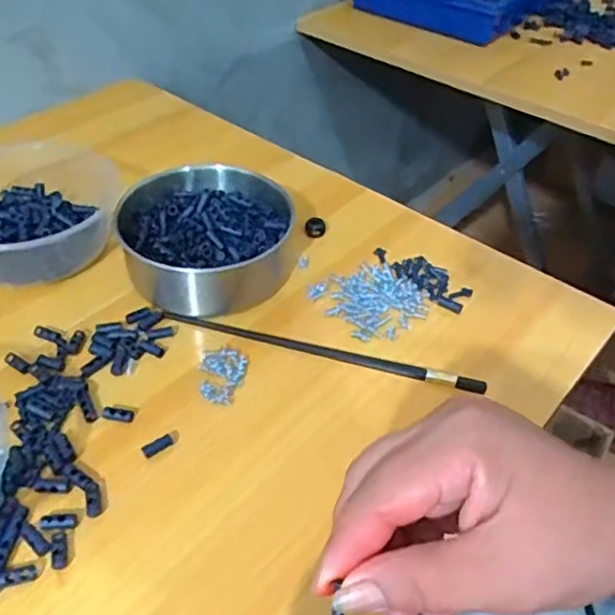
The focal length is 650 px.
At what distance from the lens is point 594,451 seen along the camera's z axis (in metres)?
0.760

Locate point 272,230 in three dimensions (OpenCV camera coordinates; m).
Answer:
(-0.027, -0.059, 0.500)

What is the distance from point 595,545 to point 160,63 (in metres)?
0.674

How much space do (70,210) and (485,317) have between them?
0.338 meters

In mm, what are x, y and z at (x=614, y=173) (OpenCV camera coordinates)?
(530, -232, 1114)

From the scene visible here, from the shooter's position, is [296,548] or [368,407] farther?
[368,407]

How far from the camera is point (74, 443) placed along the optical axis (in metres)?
0.386

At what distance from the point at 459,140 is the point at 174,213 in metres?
0.880

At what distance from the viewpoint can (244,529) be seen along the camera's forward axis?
352 mm

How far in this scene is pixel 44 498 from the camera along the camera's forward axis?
358 millimetres

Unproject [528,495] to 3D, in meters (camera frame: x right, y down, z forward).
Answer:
(0.072, 0.062, 0.211)

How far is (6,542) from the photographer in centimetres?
33.8

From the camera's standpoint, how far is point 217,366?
43.3 cm

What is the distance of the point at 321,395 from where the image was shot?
1.391ft

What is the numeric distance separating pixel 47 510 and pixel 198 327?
6.14 inches

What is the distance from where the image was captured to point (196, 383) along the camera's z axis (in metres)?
0.424

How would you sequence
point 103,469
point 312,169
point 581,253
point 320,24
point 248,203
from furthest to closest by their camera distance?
point 581,253 → point 320,24 → point 312,169 → point 248,203 → point 103,469

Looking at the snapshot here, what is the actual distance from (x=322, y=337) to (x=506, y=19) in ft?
1.827

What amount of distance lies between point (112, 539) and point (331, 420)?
145mm

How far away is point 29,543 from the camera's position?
0.340 metres

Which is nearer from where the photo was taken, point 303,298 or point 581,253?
point 303,298

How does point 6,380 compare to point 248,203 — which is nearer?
point 6,380

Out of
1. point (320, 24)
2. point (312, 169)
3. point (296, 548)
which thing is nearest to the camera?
point (296, 548)
